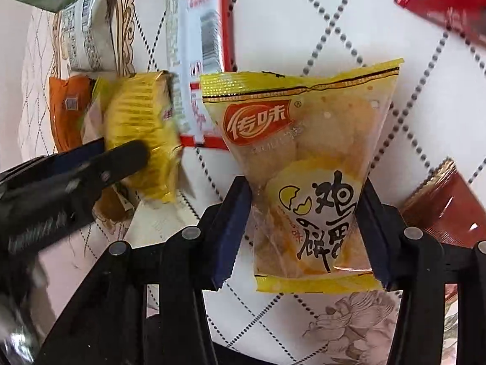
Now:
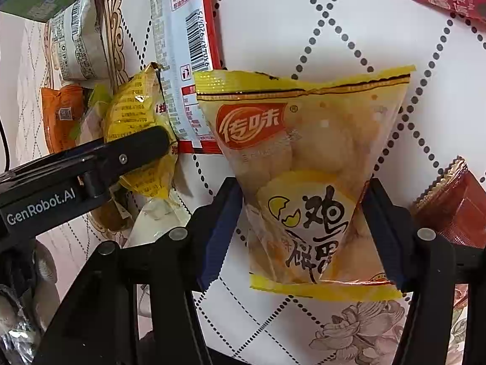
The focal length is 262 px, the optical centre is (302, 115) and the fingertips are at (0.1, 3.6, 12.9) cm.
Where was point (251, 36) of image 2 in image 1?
[262, 39]
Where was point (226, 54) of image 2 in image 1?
[237, 53]
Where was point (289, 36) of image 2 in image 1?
[297, 42]
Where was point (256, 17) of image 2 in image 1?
[268, 22]
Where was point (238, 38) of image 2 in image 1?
[249, 39]
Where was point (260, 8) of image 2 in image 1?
[272, 14]
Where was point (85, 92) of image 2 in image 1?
[91, 83]
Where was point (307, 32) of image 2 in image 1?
[314, 39]
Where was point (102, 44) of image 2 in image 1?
[111, 37]
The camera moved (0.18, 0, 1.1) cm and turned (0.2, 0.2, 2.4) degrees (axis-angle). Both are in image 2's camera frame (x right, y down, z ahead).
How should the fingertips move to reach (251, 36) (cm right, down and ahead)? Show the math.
In image 1: (262, 39)
Lens distortion: small
Corrected for the turn = (262, 39) rotated by (-0.2, -0.2, -2.4) degrees = (258, 42)
Disparity in x = 258 - 251 = 7 px, too small to triangulate
Depth by eye: about 11.8 cm
Right of the camera: about -2.4 cm
Down from the camera: about -3.7 cm
From the fingertips = (right, down, depth) - fingertips = (-2.4, -3.7, 11.8) - (0.1, 3.6, 12.9) = (-2.5, -7.3, -1.1) cm
Between the fingers? no
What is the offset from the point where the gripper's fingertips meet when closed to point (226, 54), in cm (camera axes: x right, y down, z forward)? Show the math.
In image 1: (237, 53)
Lens distortion: small
Corrected for the turn = (237, 53) rotated by (-0.2, -0.2, -2.4) degrees = (234, 57)
Disparity in x = 234 - 226 = 8 px, too small to triangulate
Depth by eye: about 12.4 cm
Right of the camera: about -3.8 cm
Down from the camera: about -3.1 cm
From the fingertips = (right, down, depth) - fingertips = (-3.8, -3.1, 12.4) - (0.1, 3.6, 12.9) = (-3.9, -6.7, -0.5) cm
Between the fingers? no
